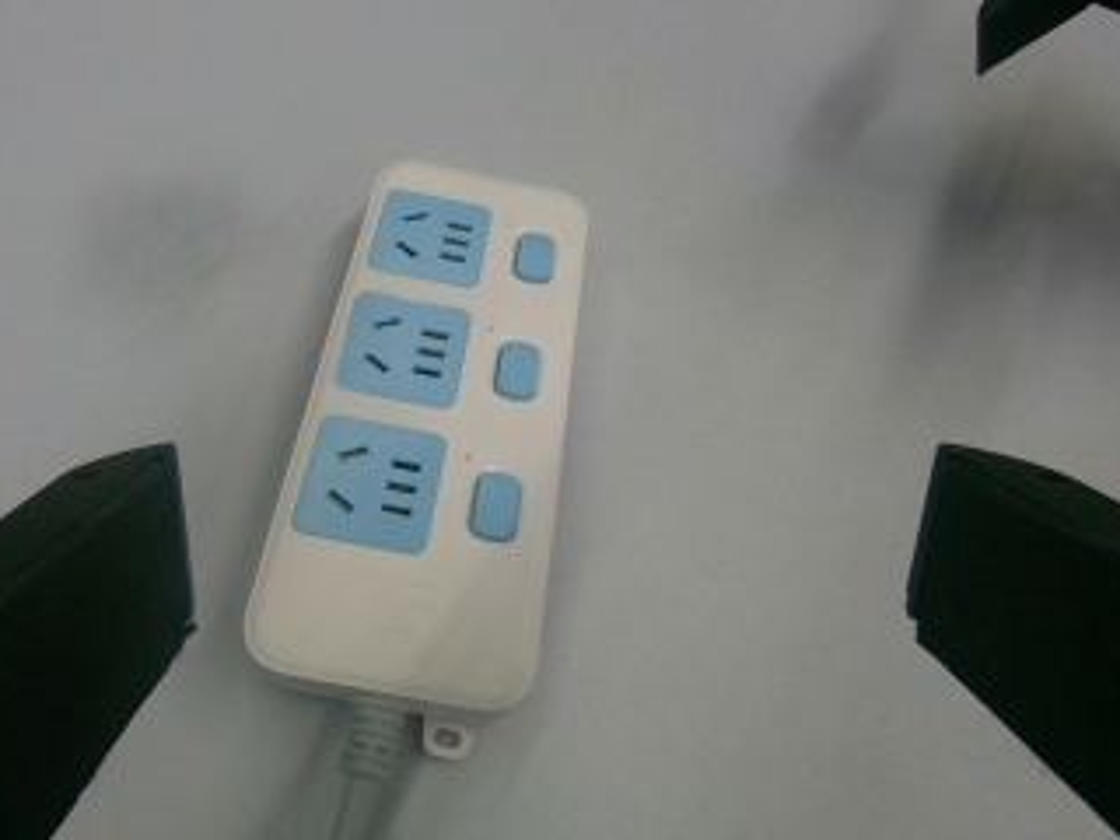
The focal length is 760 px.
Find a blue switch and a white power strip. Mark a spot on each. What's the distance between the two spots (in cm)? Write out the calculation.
Blue switch: pixel (498, 488), depth ≈ 20.1 cm
White power strip: pixel (400, 589), depth ≈ 18.7 cm
Gap in the image plane ≈ 3.4 cm
Depth gap = 20.1 − 18.7 = 1.4 cm
Distance = √(gap in the image plane² + depth gap²) = √(3.4² + 1.4²) = 3.7 cm
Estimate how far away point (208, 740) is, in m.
0.19
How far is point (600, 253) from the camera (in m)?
0.28
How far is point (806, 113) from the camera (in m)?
0.33
